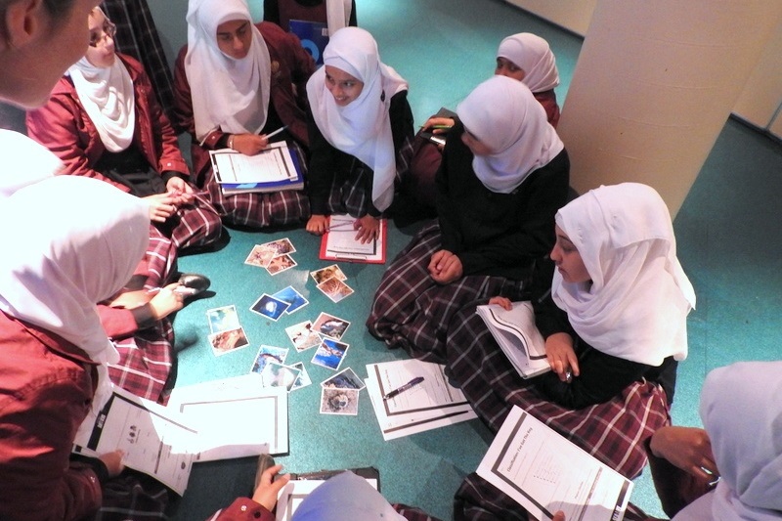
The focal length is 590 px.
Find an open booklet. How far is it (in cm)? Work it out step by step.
Location: (257, 170)
Endpoints: (214, 169), (300, 170)
Size in the image = √((300 − 214)² + (170 − 169)²) = 86 px
Physical size ≈ 27.2 cm
Distance from the camera = focal length × physical size / size in the image = 590 × 27.2 / 86 = 186.6 cm
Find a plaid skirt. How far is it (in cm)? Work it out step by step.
Location: (577, 425)
Endpoints: (448, 353), (645, 439)
Size in the image = √((645 − 448)² + (439 − 353)²) = 215 px
Physical size ≈ 50.4 cm
Distance from the camera = focal length × physical size / size in the image = 590 × 50.4 / 215 = 138.3 cm
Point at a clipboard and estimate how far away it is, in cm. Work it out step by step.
Location: (348, 243)
Endpoints: (322, 238), (385, 248)
Size in the image = √((385 − 322)² + (248 − 238)²) = 64 px
Physical size ≈ 20.6 cm
Distance from the camera = focal length × physical size / size in the image = 590 × 20.6 / 64 = 189.9 cm
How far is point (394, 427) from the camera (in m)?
1.461
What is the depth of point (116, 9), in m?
1.792
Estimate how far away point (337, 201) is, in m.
1.945
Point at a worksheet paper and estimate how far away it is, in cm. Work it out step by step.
Location: (235, 416)
Endpoints: (168, 406), (286, 425)
Size in the image = √((286 − 168)² + (425 − 406)²) = 120 px
Physical size ≈ 29.3 cm
Distance from the camera = focal length × physical size / size in the image = 590 × 29.3 / 120 = 144.1 cm
